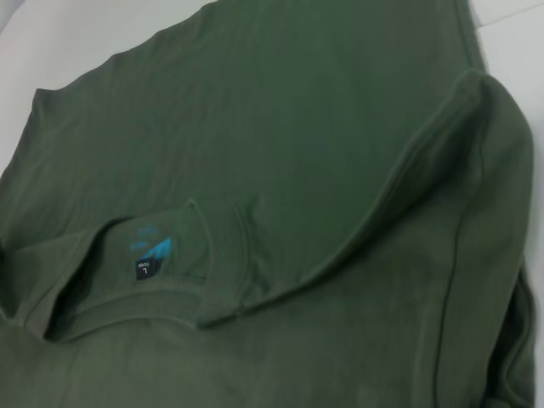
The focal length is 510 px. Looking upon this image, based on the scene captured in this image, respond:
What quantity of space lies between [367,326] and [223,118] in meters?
0.23

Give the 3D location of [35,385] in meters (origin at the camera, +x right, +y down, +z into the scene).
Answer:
(-0.166, 0.124, 0.358)

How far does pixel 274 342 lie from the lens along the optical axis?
262 mm

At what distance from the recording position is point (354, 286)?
25.0 centimetres

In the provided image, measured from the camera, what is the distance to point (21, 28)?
37.00 inches

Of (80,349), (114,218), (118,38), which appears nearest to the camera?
(80,349)

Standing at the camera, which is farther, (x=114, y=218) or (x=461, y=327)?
(x=114, y=218)

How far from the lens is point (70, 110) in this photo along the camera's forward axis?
595 mm

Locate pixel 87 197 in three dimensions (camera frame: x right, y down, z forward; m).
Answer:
(-0.168, -0.007, 0.461)

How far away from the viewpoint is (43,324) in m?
0.39

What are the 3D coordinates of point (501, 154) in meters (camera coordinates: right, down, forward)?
(0.100, -0.023, 0.232)

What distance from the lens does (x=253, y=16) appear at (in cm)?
47.4

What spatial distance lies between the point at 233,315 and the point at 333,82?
0.17m

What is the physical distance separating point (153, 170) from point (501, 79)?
26.9 centimetres

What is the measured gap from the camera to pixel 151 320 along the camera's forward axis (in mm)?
327

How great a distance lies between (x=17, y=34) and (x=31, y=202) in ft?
1.85

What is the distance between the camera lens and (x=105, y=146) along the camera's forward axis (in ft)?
1.63

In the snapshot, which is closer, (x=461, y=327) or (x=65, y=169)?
(x=461, y=327)

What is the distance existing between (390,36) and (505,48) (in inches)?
3.25

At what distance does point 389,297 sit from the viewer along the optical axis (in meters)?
0.24

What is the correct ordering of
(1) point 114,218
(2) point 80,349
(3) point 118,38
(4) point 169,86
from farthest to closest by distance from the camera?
(3) point 118,38 > (4) point 169,86 > (1) point 114,218 > (2) point 80,349

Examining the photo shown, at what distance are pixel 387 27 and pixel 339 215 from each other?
154 millimetres

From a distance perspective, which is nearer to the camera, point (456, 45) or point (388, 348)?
point (388, 348)
